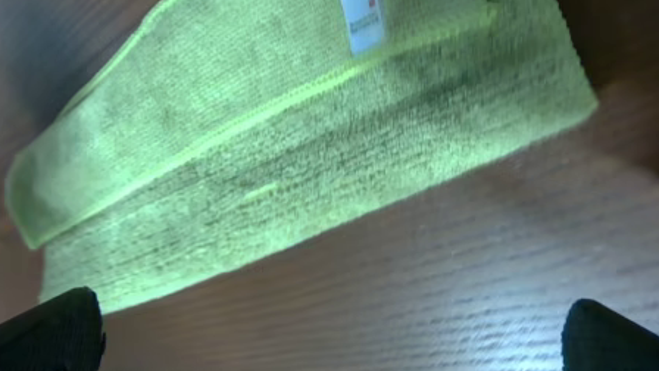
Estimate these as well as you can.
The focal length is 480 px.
Question: The green cloth at 240,136 is to the right of the end effector, true?
Answer: no

